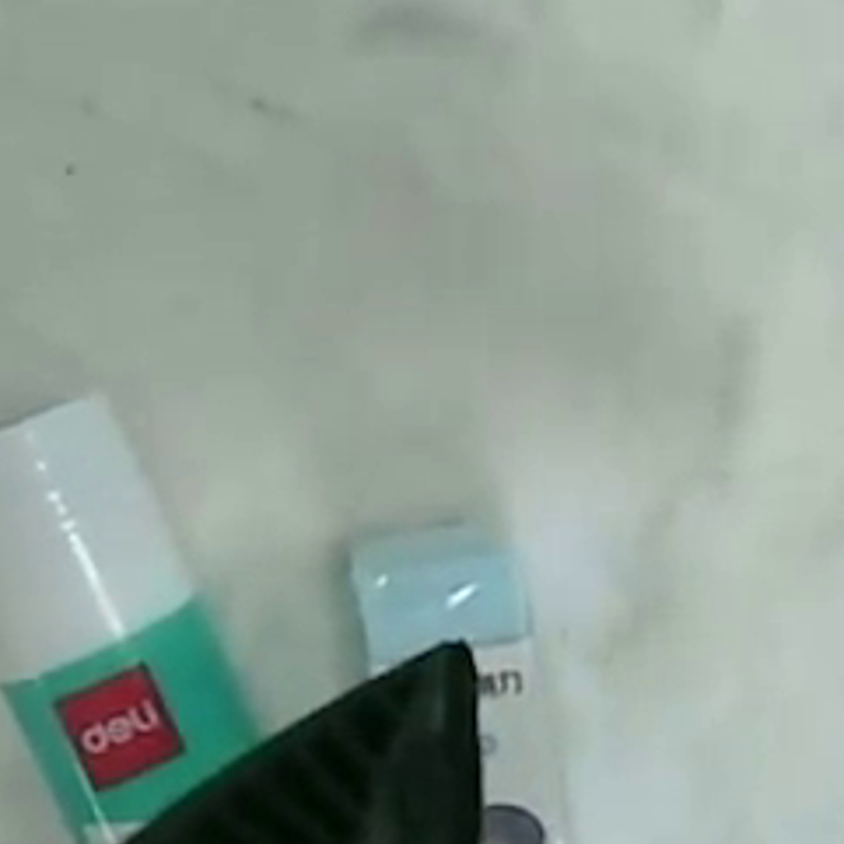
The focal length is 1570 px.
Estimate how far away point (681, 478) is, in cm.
16.3
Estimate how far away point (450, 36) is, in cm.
15.6
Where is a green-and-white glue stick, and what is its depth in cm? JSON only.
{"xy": [117, 684], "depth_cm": 14.9}
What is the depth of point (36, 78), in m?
0.154
